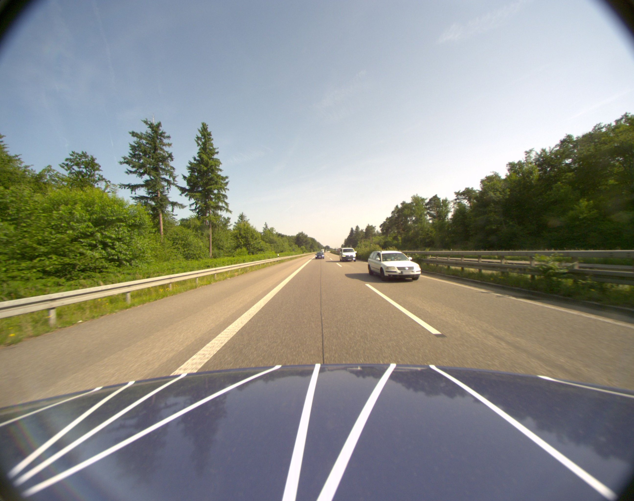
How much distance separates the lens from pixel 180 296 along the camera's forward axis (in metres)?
9.11

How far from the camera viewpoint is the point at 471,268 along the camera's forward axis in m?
10.9

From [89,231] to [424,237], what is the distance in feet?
256

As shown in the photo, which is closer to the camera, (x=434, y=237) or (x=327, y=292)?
(x=327, y=292)

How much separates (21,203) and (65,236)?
60.3 inches

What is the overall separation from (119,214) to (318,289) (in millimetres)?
9408

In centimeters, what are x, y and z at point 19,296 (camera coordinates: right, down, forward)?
(-763, 111, 569)

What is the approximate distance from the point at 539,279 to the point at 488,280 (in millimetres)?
1700

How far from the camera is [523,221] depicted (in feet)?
139

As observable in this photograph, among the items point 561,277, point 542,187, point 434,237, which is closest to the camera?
point 561,277

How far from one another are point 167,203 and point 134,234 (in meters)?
39.7

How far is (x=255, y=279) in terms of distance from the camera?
14.0 meters

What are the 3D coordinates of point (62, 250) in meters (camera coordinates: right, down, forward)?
(-8.82, -0.08, 7.69)

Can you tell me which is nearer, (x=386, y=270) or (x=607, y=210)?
(x=386, y=270)

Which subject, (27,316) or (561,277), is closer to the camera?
(27,316)

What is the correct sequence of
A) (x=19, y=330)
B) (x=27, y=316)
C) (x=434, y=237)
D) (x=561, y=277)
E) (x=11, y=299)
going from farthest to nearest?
(x=434, y=237)
(x=561, y=277)
(x=11, y=299)
(x=19, y=330)
(x=27, y=316)

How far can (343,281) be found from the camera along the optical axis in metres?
12.1

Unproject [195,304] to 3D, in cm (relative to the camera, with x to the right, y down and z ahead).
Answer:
(-424, 175, 766)

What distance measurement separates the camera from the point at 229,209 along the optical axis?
165ft

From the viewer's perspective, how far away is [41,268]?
6799mm

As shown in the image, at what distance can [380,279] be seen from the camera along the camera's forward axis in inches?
482

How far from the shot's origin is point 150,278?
31.9 ft

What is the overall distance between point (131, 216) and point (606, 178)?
57767 mm
